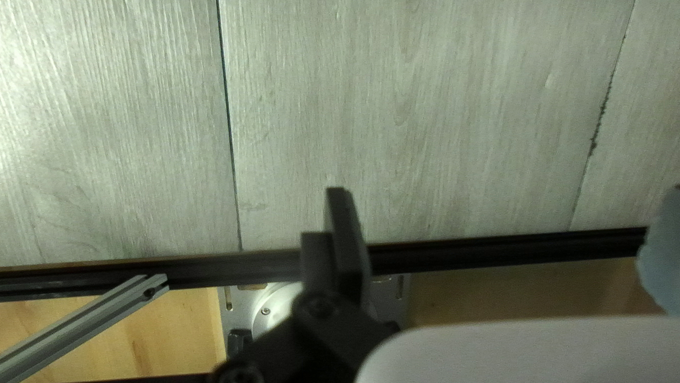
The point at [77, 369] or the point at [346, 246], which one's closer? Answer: point at [346, 246]
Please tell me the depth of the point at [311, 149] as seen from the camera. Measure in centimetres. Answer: 43.1
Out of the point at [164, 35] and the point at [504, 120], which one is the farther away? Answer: point at [504, 120]
